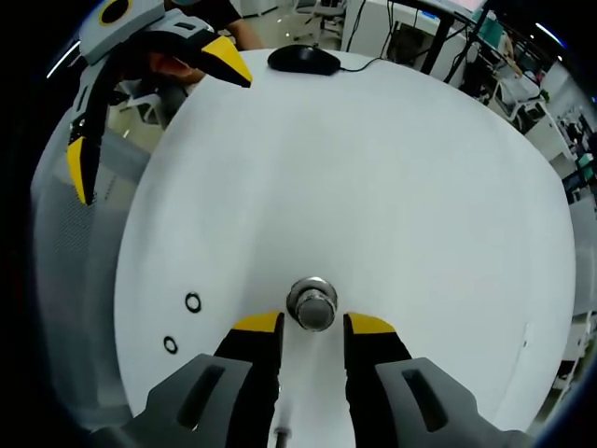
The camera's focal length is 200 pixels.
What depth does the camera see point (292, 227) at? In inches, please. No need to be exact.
~6 in
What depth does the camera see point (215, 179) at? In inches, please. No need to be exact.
~7 in
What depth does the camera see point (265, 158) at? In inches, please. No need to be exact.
~7 in
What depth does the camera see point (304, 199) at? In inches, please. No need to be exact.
~7 in
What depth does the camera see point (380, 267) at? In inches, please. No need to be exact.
~6 in
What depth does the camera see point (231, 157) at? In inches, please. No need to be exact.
~7 in
